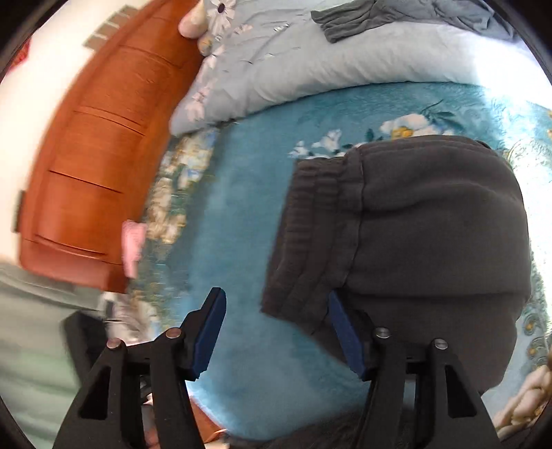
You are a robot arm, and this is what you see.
I want the one farther from the camera, the pink cloth at (132,245) or the teal floral bedspread at (241,214). Answer: The pink cloth is further.
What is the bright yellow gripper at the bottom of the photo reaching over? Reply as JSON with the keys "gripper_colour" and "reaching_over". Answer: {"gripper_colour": "black, not bright yellow", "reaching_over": "a bed with a dark garment on it"}
From where this photo was taken, how far away is the spot at (282,77), in centimeters? Answer: Close to 28.8 cm.
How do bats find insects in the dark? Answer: Many bats make high-pitched calls and listen for the echoes that bounce back from insects.
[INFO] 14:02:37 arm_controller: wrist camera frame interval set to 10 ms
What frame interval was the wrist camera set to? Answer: 10 ms
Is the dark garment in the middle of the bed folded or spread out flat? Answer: It is folded over on itself.
What's the distance between the spot at (400,83) and the teal floral bedspread at (241,214), in centimeters? Answer: Roughly 32.4 cm.
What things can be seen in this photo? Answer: Dark garment, floral bedding, grey cloth, wooden headboard, black gripper
